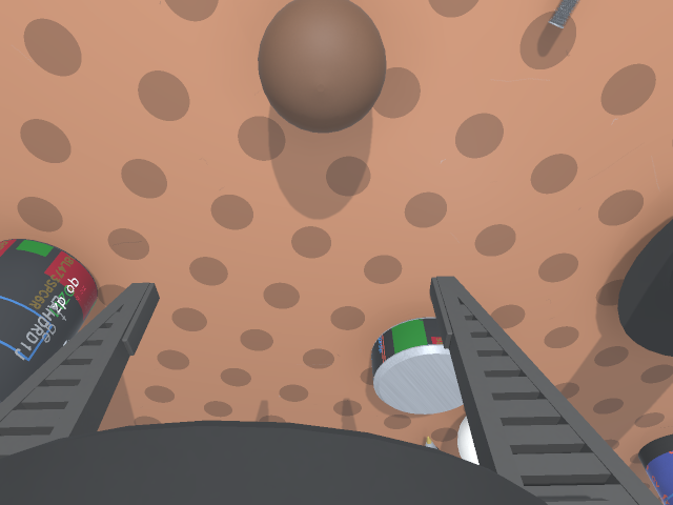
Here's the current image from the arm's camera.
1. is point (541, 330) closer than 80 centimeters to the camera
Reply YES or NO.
YES
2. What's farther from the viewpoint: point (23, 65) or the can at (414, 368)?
It would be the can at (414, 368).
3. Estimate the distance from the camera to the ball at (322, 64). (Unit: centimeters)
Roughly 16.9 centimeters from the viewpoint.
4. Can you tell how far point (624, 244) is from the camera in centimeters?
Approximately 29.3 centimeters.
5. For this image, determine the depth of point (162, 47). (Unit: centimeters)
That's 21.7 centimeters.
